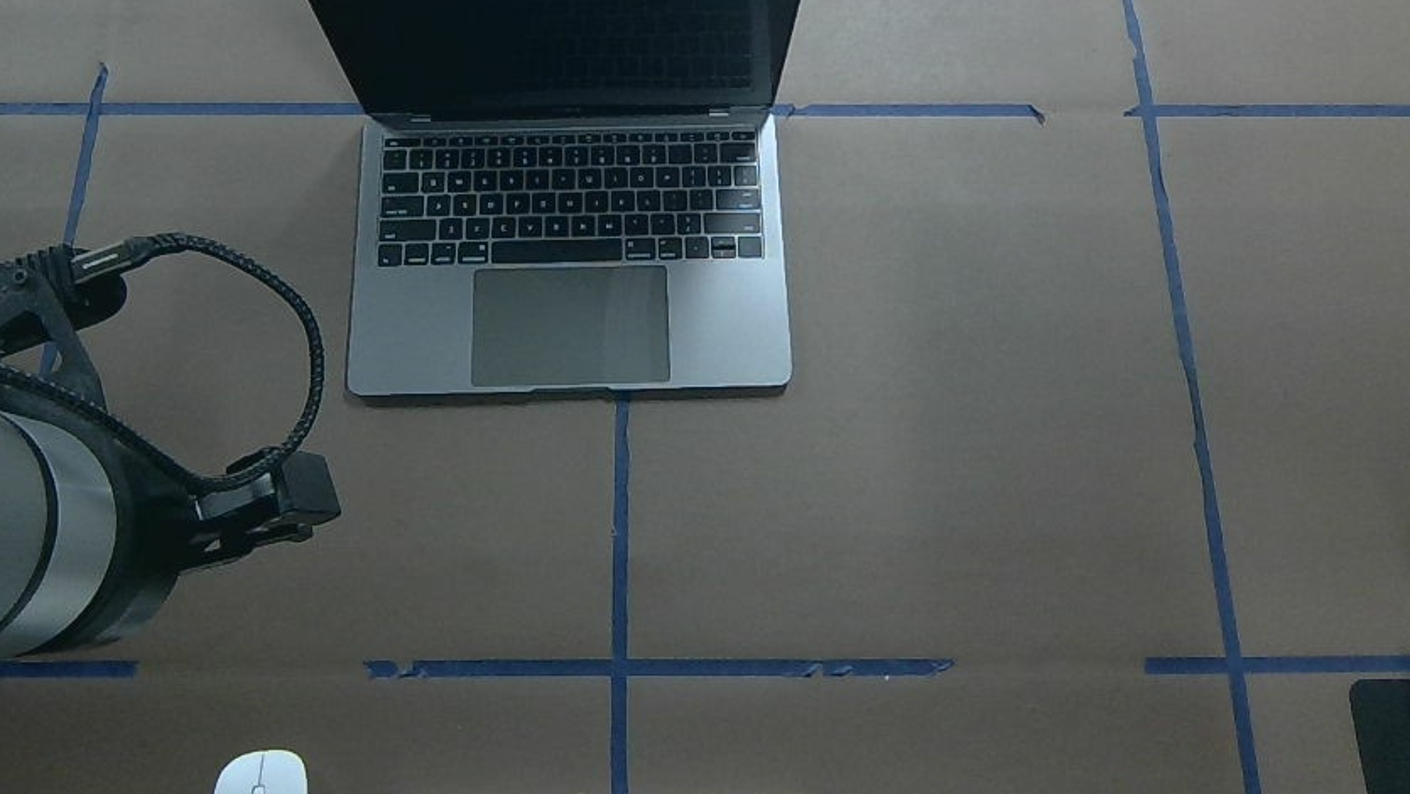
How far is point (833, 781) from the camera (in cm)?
73.5
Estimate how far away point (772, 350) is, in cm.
82.1
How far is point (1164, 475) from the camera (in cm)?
80.1
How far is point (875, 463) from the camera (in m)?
0.803
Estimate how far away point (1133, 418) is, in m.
0.818
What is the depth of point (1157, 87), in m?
0.905
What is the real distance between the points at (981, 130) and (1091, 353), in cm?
18.5
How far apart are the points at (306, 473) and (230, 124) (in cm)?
48.1
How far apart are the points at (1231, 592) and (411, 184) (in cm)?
62.6
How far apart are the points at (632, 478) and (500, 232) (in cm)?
20.0
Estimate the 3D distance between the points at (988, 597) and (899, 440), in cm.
11.6
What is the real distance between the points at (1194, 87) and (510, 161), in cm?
52.4
